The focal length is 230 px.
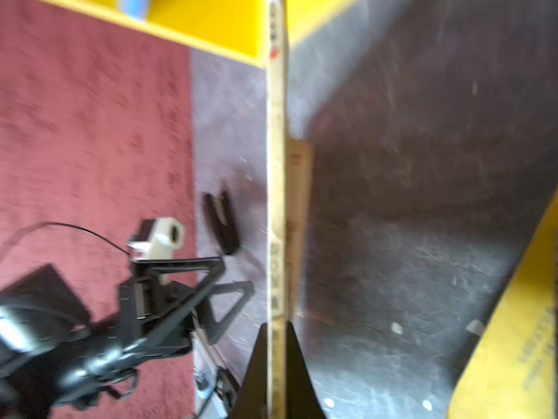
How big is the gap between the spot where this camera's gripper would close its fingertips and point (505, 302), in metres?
0.109

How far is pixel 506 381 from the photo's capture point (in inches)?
4.43

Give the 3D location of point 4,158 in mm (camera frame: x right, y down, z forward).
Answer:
(-479, -83, 391)

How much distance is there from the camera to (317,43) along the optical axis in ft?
0.692

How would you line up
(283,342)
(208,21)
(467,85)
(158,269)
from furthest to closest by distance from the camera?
(208,21), (158,269), (467,85), (283,342)

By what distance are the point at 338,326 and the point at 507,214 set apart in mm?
149

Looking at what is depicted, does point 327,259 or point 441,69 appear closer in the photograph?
point 441,69

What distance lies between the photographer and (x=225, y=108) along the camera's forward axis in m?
0.379

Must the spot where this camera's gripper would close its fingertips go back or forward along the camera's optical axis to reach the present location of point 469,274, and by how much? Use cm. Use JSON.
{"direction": "forward", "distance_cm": 4.0}

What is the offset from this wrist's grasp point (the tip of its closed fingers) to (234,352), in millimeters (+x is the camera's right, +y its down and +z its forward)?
(-73, 184, 315)

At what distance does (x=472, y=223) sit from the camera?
5.21 inches

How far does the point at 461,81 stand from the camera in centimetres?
13.1

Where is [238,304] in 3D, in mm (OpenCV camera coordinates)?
(-50, 108, 288)

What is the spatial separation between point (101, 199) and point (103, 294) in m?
0.190

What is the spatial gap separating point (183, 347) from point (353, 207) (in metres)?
0.213

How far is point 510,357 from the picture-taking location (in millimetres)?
111

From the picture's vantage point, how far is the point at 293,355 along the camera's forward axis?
75mm

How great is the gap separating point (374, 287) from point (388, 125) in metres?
0.113

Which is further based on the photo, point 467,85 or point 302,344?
point 302,344

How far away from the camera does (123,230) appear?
0.507 m

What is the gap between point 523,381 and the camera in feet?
0.355

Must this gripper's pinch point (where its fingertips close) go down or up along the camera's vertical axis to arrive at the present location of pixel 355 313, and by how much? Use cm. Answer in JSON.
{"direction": "down", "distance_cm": 3.3}

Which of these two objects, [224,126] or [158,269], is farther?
[224,126]

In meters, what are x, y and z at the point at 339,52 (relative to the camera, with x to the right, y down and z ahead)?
(0.050, -0.121, 0.193)

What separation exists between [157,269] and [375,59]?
0.236 m

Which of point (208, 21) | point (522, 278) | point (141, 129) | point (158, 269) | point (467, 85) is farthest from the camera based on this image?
point (141, 129)

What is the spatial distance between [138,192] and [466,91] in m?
0.572
